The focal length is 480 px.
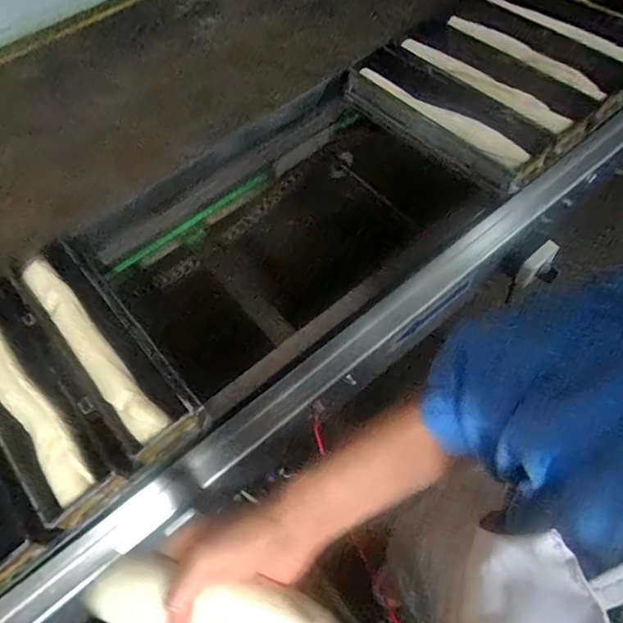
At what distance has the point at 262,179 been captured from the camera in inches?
36.50

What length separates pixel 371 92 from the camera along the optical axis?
0.847 metres

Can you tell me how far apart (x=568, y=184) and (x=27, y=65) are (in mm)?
1820

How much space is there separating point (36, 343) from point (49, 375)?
0.176ft

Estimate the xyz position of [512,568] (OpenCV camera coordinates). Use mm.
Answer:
(118, 150, 282)

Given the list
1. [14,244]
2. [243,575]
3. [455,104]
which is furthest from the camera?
[14,244]

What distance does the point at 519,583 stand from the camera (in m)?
0.278

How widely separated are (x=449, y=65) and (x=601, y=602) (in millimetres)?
846

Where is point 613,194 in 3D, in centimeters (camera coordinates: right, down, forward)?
(54.2, -21.0, 86.5)

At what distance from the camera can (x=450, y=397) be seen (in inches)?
14.98

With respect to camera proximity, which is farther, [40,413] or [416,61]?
[416,61]

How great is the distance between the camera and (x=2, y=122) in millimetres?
1810

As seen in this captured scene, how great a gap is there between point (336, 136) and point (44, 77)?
4.598ft

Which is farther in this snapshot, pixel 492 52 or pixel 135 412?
pixel 492 52

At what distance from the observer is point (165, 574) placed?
0.340 meters

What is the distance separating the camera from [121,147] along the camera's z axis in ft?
5.009

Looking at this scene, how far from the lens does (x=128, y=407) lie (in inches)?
24.39

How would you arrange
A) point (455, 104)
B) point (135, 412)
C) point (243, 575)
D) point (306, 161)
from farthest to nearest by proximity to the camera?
1. point (306, 161)
2. point (455, 104)
3. point (135, 412)
4. point (243, 575)

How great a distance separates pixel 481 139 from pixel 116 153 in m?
1.253

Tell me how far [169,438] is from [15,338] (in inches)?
10.90

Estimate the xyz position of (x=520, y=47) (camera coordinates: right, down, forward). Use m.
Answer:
(0.358, -0.451, 0.824)

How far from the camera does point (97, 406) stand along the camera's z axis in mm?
613
